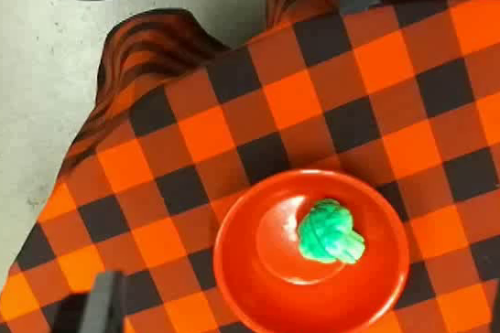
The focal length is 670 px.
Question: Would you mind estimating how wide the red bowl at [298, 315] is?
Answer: 0.169 m

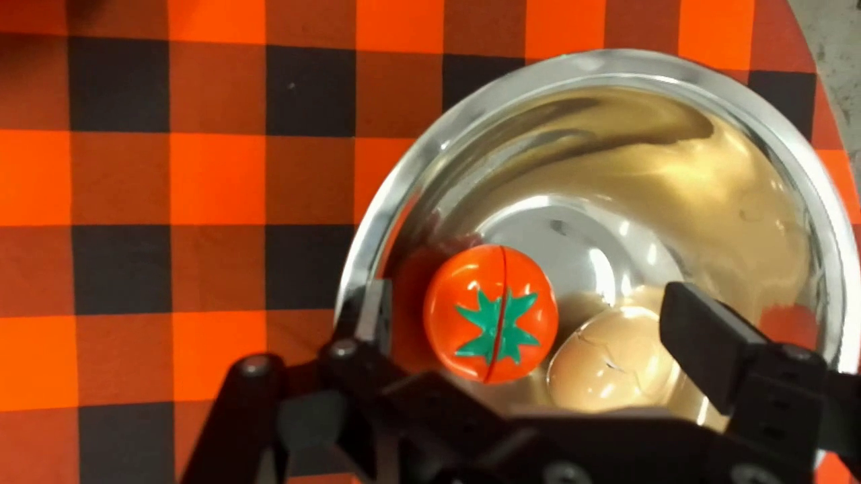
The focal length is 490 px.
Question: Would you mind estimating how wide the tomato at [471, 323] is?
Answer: 0.056 m

